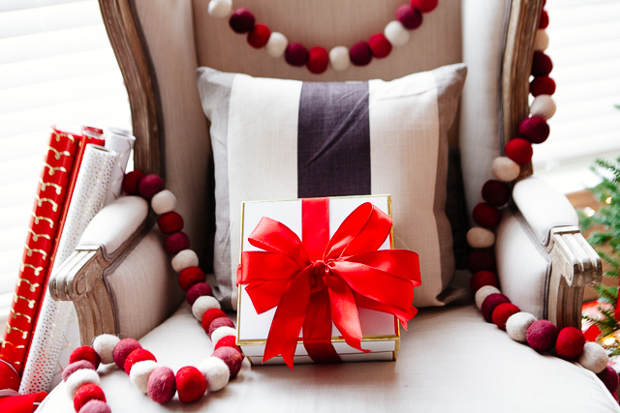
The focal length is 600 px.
To grasp the pink felt ball located at (162, 385), the gripper must open about 4 cm.
To fit around the red ribbon bow located at (326, 278), the fingers should spread 24 cm.
Measured across, the striped pillow located at (335, 155) comes to 41 cm.
Comparing how far the red ribbon bow located at (326, 278) and the striped pillow located at (335, 155) are from the camera, the farther is the striped pillow.
